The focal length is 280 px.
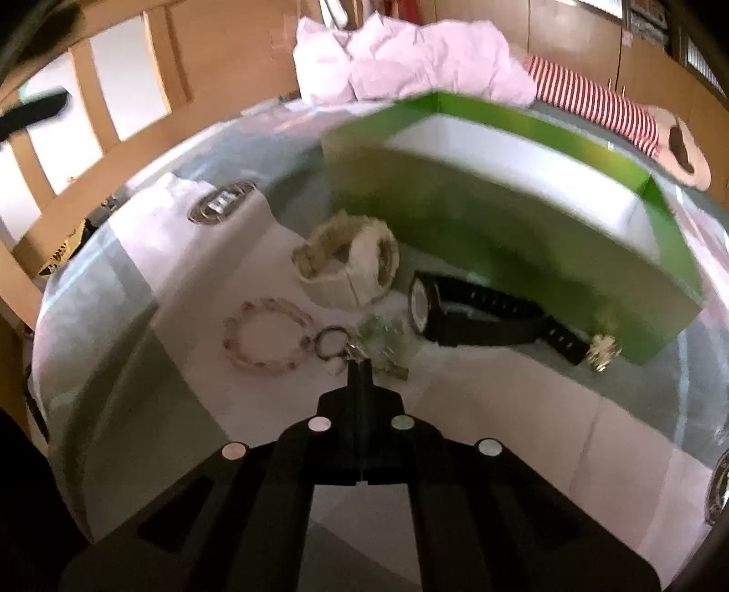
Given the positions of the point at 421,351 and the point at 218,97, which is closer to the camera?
the point at 421,351

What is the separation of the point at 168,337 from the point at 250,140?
1.193ft

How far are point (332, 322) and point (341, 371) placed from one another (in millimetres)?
31

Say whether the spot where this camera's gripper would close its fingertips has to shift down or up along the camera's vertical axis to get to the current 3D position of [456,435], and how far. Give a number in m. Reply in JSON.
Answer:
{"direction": "down", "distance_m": 0.029}

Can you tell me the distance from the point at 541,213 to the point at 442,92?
0.24 metres

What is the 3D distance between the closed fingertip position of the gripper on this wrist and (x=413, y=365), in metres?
0.03

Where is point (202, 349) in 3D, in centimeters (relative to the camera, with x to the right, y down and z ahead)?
(-9.9, 3.3, 15.3)

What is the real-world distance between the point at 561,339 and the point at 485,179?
0.321ft

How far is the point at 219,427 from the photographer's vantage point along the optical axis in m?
0.12

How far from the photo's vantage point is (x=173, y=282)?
7.38 inches

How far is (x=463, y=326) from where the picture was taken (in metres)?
0.13

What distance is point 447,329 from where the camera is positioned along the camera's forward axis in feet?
0.43

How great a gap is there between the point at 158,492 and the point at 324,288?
0.523ft

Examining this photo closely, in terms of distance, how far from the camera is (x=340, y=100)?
0.44m

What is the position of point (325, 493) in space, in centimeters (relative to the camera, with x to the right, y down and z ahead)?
(-1.6, 8.9, 10.3)

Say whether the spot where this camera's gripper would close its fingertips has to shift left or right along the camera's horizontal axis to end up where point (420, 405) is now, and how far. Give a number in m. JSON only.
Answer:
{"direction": "right", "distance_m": 0.028}

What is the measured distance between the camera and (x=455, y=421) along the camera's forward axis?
119mm

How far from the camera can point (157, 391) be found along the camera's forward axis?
5.33 inches

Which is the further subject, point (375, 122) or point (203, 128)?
point (203, 128)

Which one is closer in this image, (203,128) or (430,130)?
(430,130)

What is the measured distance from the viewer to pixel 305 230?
21.1 centimetres

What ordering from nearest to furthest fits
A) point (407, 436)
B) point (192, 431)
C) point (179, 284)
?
1. point (407, 436)
2. point (192, 431)
3. point (179, 284)

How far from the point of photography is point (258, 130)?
405mm

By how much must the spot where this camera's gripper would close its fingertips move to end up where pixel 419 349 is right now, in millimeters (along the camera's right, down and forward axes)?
(30, -8, 16)

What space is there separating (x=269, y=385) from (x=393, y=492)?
0.271 feet

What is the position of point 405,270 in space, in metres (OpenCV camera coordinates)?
(0.029, -0.017, 0.180)

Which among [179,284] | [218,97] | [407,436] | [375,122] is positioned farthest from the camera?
[218,97]
